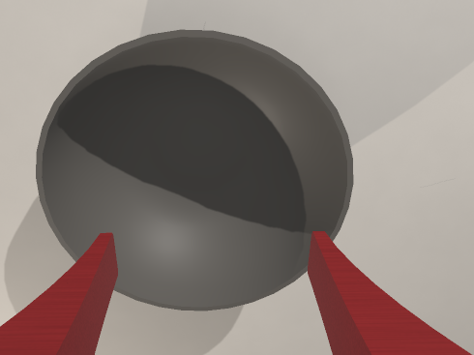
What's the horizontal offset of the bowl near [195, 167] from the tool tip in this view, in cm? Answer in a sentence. The left/right gap between the gripper fingers and the bowl near [195, 167] measures 1.1 cm left.
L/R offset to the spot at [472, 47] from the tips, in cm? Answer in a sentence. Compared with the fingertips, the spot at [472, 47] sits off to the side by 15.6 cm right.
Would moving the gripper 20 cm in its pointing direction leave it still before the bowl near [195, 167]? no
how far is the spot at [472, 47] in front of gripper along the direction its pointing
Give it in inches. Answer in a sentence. Moving straight along its axis, the tool tip reaches the level of the spot at [472, 47] after 5.0 in.
